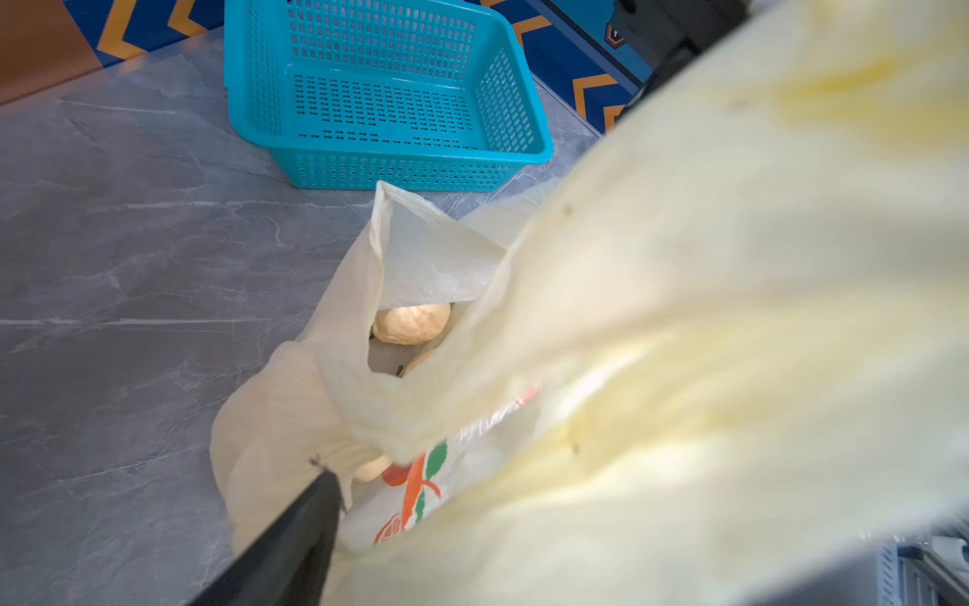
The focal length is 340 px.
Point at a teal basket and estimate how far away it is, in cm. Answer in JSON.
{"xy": [391, 91], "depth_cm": 51.8}
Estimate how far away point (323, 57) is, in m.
0.481
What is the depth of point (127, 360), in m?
0.305
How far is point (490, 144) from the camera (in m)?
0.534
